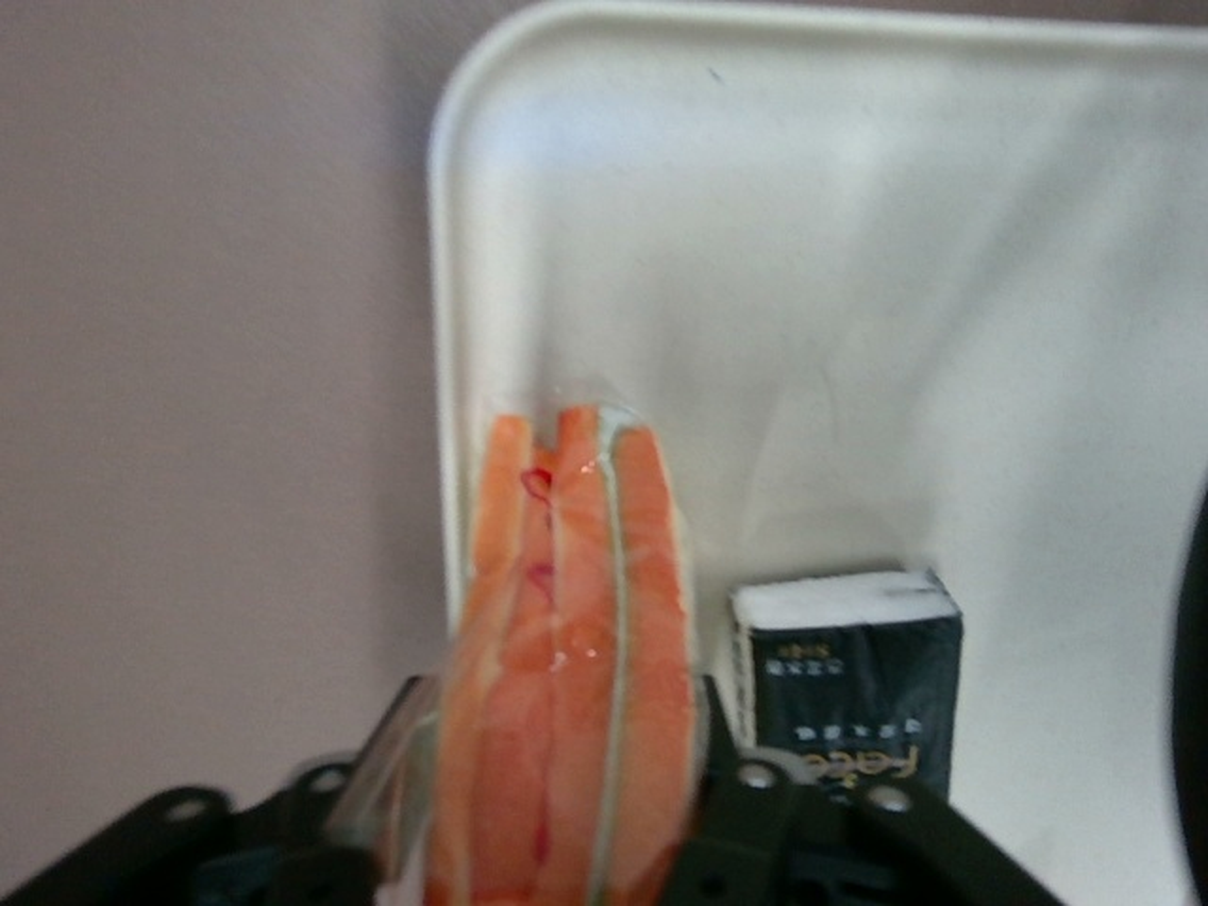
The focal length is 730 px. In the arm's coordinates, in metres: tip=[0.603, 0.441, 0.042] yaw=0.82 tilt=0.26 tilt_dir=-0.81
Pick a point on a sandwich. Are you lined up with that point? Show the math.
Sandwich: pixel (567, 642)
Going straight down, the gripper lands at: (579, 584)
Offset right in the image ≈ 0.003 m
Offset up in the image ≈ 0.030 m (as if seen from straight overhead; perspective puts the point's pixel below the landing spot)
Image right, in the arm's axes = (cos(yaw), sin(yaw)) = (cos(0.82), sin(0.82)) = (0.682, 0.731)
Image up, in the arm's axes = (-sin(yaw), cos(yaw)) = (-0.731, 0.682)
Move = offset right * image right + offset up * image up = 0.003 * (0.682, 0.731) + 0.030 * (-0.731, 0.682) = (-0.020, 0.023) m
New position = tip + move = (0.603, 0.441) + (-0.020, 0.023) = (0.583, 0.464) m
Length of the move = sqrt((-0.020)^2 + 0.023^2) = 0.030 m
Lined up (within 0.02 m)? 0.030 >= 0.02, so no
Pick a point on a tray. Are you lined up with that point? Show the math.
Tray: pixel (793, 229)
Going straight down, the gripper lands at: (579, 584)
Offset right in the image ≈ 0.051 m
Offset up in the image ≈ 0.092 m
Image right, in the arm's axes = (cos(yaw), sin(yaw)) = (cos(0.82), sin(0.82)) = (0.682, 0.731)
Image up, in the arm's axes = (-sin(yaw), cos(yaw)) = (-0.731, 0.682)
Move = offset right * image right + offset up * image up = 0.051 * (0.682, 0.731) + 0.092 * (-0.731, 0.682) = (-0.032, 0.100) m
New position = tip + move = (0.603, 0.441) + (-0.032, 0.100) = (0.571, 0.541) m
Length of the move = sqrt((-0.032)^2 + 0.100^2) = 0.105 m
Lined up (within 0.02 m)? 0.105 >= 0.02, so no
